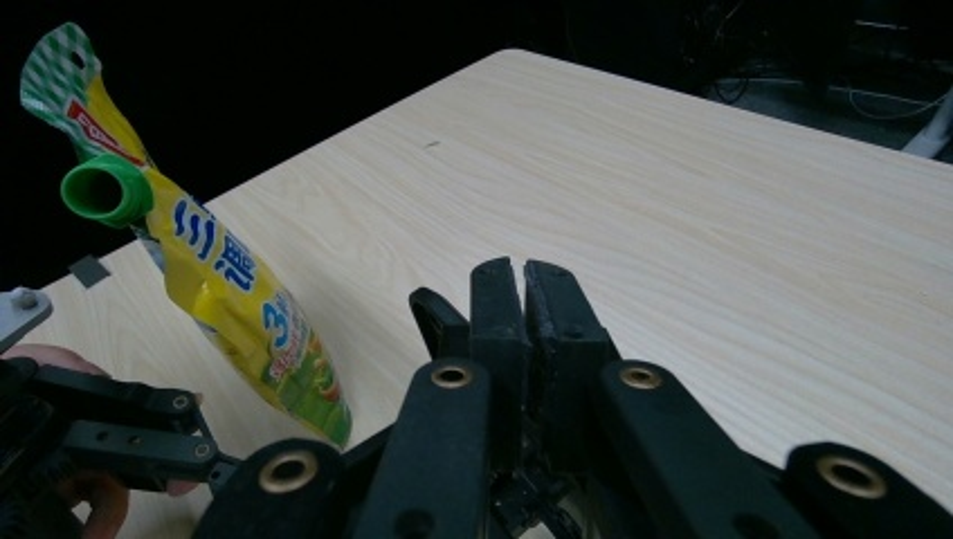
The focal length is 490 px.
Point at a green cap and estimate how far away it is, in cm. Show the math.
Location: (104, 187)
Edges: (83, 217), (134, 166)
Apparent span = sqrt((134 - 83)**2 + (217 - 166)**2) = 72 px
True span ~ 2.1 cm
Depth = focal length * true span / apparent span = 490 * 2.1 / 72 = 14.3 cm
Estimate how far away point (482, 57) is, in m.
1.555
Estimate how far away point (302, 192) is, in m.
0.463
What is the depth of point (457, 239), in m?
0.384
